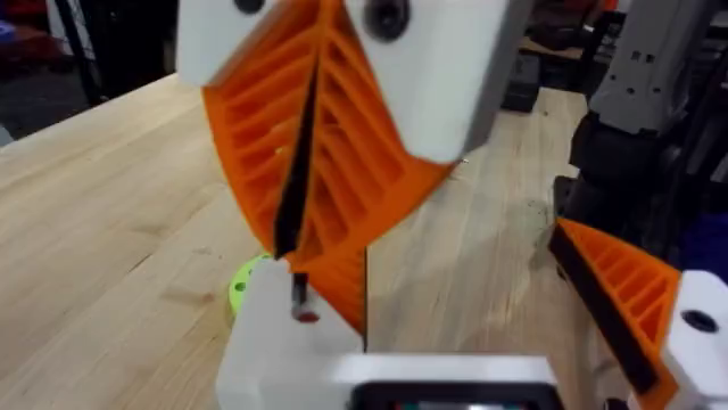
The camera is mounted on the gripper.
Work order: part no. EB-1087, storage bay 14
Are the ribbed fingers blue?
No, they're orange.
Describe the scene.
Orange ribbed gripper fingers on white mounts are seen up close over a pale wooden tabletop. A bright green object is partly hidden behind them, and another orange finger and a grey and black robot arm part are on the right. The background is dark and cluttered.
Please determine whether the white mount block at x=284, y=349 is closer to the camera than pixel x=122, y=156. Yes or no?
Yes.
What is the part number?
The part number is EB-1087.
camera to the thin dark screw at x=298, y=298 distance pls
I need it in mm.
168 mm.
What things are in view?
Orange ribbed gripper fingers, white mounts, a partly hidden green object, a wooden tabletop and grey and black robot arm parts are in view.
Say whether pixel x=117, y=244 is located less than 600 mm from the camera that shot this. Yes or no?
Yes.
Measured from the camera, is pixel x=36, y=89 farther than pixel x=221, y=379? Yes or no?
Yes.
